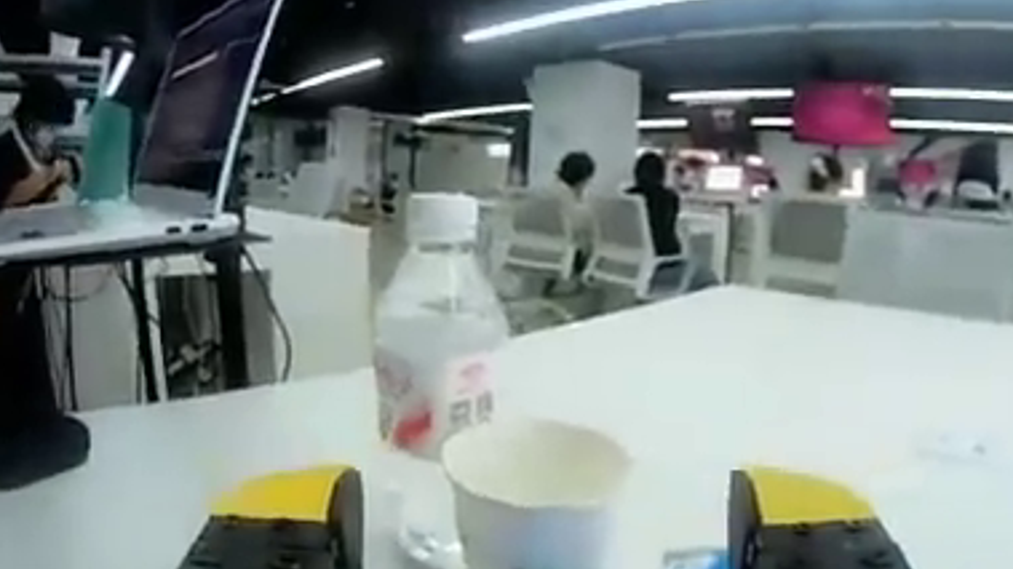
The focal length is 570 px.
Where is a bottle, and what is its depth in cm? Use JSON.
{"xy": [437, 375], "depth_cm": 23.2}
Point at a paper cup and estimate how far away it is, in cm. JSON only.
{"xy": [535, 530], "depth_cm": 17.2}
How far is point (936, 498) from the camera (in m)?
0.27
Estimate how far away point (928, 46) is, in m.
3.91
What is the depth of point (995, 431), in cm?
34.9
